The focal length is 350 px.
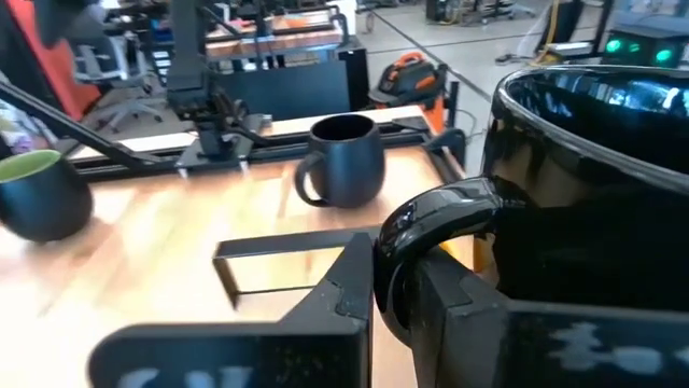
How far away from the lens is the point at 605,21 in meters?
3.219

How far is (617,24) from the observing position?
10.075 ft

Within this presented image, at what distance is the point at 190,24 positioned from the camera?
543 millimetres

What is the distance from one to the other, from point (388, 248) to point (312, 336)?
0.058m

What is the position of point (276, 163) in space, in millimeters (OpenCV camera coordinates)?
(-121, -55, 629)

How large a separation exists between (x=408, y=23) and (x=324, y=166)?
5.906 metres

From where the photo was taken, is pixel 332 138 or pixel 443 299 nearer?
pixel 443 299

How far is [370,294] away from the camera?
7.1 centimetres

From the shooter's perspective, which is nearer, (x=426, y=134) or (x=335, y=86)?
(x=426, y=134)

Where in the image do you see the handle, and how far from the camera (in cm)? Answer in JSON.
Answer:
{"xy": [432, 233], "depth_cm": 8.8}

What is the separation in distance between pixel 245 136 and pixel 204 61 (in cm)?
14.2

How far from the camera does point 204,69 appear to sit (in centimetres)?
54.9

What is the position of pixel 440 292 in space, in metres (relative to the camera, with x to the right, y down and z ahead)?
(0.019, 0.019, 0.070)

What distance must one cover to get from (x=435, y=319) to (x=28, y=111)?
73.5cm

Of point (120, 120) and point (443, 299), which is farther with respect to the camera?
point (120, 120)

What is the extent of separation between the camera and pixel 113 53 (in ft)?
9.891

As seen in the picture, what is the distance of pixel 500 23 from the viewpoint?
206.87 inches

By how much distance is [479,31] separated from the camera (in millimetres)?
5130
